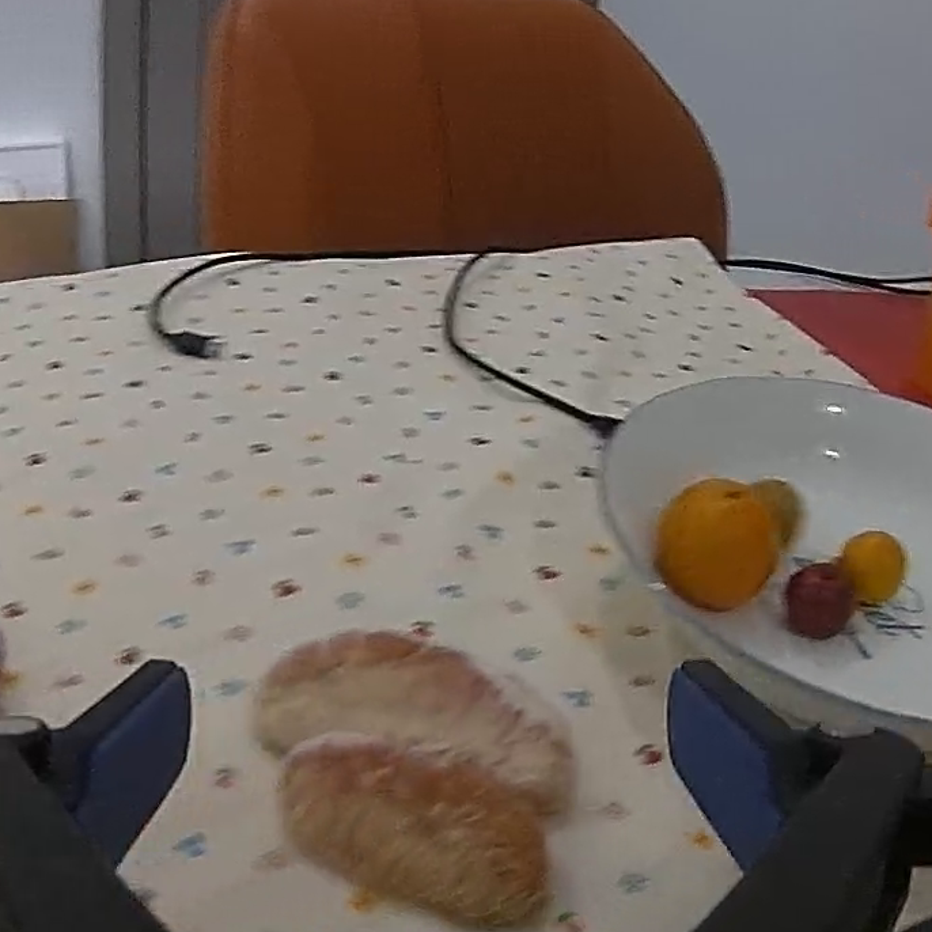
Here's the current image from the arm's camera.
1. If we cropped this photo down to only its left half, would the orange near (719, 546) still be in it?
no
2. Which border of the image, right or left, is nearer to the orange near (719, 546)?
right
